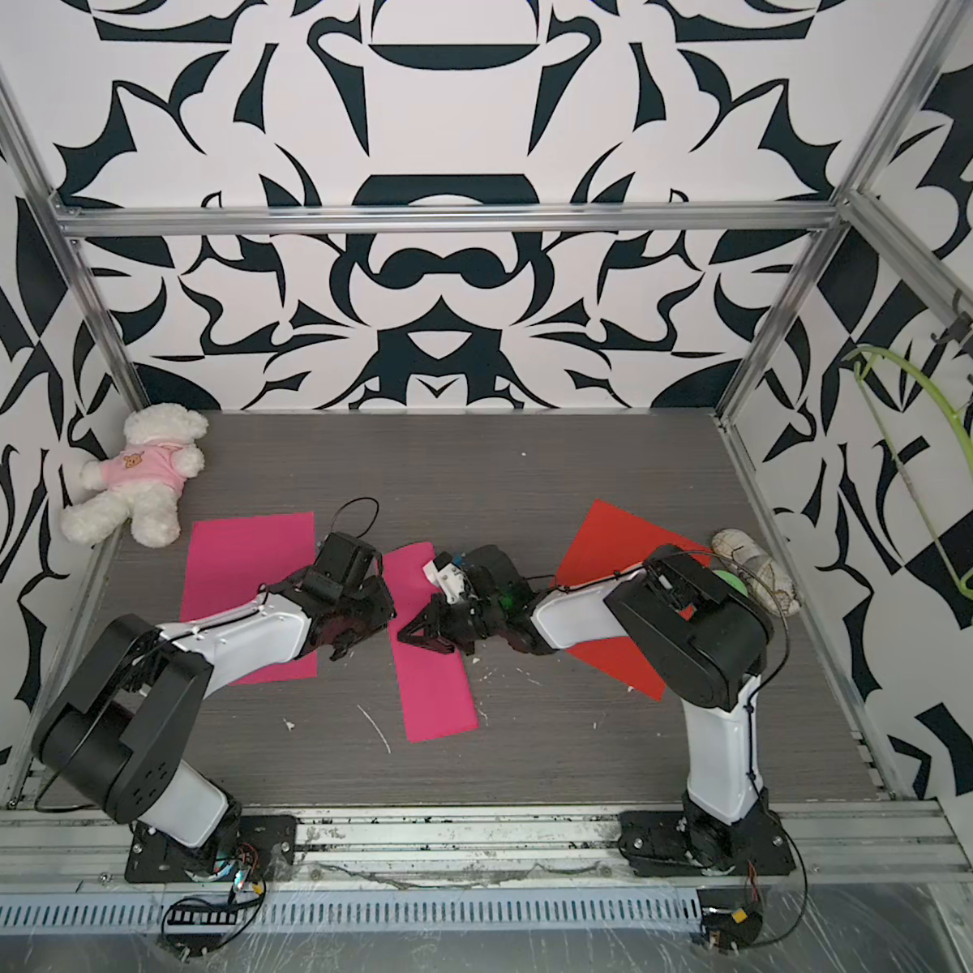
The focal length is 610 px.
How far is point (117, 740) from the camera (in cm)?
44.8
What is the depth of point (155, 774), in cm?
45.8
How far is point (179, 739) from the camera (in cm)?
46.8
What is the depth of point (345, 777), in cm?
81.7
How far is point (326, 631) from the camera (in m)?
0.679
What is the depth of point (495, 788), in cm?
80.5
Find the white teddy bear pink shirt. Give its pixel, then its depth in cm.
(142, 486), 101.5 cm
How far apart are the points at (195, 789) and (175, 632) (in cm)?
17.8
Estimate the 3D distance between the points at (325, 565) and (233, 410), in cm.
64.4
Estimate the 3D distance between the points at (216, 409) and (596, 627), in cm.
89.8
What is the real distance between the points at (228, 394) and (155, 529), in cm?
39.0
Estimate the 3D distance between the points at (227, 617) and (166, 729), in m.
0.134
